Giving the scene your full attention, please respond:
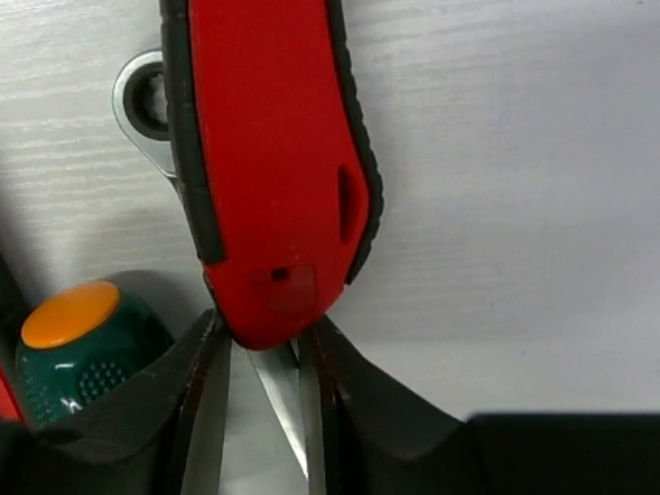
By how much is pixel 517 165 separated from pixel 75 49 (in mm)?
99

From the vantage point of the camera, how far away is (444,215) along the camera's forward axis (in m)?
0.143

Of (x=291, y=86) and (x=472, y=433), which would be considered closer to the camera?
(x=472, y=433)

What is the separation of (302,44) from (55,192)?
0.067m

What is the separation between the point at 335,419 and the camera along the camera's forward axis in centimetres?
8.2

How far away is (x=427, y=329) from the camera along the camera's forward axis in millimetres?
153

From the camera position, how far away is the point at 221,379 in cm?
11.0

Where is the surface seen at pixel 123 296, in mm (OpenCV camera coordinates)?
(-46, 11, 132)

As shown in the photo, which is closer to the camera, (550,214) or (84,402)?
(84,402)

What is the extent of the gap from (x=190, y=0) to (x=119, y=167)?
46mm

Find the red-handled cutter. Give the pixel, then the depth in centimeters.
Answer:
(266, 98), 10.8 centimeters

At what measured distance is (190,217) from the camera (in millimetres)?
113

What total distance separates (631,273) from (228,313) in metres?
0.096

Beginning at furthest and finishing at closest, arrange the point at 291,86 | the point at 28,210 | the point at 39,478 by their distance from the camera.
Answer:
the point at 28,210 > the point at 291,86 > the point at 39,478

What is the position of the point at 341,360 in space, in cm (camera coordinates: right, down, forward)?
(0.2, 1.9, 10.6)

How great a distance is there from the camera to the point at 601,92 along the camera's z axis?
0.449 ft

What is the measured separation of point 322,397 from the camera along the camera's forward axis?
3.55 inches

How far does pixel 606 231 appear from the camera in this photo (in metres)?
0.148
